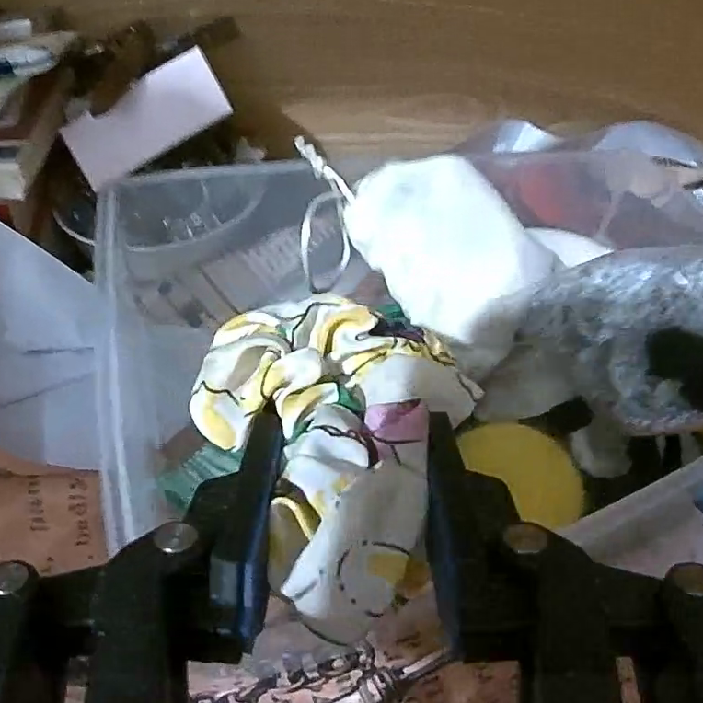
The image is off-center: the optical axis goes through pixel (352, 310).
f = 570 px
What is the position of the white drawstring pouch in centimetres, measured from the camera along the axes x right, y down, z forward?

2.8, -1.4, 18.3

